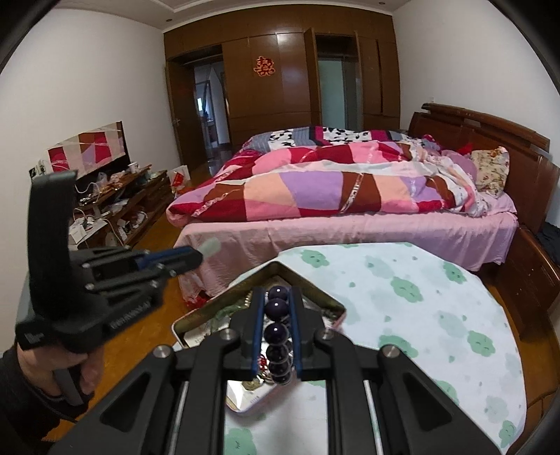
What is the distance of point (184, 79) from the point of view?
275.1cm

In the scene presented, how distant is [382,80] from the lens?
7.342 feet

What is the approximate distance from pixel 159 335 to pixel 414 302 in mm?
1142

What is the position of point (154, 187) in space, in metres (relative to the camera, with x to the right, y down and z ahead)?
(-1.236, -0.530, 1.937)

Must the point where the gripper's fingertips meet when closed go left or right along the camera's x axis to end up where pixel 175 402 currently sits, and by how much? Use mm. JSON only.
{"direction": "left", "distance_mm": 35}

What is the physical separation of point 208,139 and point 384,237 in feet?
13.987

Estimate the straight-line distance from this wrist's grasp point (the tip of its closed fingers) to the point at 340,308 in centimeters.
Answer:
18.7

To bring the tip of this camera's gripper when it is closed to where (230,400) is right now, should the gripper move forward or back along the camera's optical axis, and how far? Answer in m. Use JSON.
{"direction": "forward", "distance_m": 0.073}

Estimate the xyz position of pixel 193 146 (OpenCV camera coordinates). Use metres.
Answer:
(-1.442, -1.659, 3.411)

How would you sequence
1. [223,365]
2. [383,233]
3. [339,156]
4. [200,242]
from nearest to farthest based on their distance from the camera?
[223,365], [383,233], [200,242], [339,156]

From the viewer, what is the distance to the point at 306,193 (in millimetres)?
832

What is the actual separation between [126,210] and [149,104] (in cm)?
171.1

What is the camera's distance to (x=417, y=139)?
1628 millimetres

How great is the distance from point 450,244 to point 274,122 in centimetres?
287.7

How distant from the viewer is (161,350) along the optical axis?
64mm

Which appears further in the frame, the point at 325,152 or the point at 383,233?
the point at 325,152

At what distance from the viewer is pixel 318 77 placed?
7.304ft

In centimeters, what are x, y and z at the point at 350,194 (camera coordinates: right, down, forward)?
(31.3, -18.0, 81.7)

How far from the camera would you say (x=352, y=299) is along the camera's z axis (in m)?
0.333

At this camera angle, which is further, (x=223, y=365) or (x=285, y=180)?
(x=285, y=180)

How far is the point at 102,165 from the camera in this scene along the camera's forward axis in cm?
140.7

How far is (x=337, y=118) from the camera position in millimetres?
3363

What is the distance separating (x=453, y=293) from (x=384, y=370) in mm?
382

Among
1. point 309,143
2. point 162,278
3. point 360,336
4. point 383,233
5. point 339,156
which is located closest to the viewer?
point 162,278

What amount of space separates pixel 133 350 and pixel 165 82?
3.464m

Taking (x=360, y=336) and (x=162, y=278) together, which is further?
(x=360, y=336)

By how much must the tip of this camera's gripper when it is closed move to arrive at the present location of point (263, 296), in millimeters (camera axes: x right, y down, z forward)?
(-6, -6, -18)
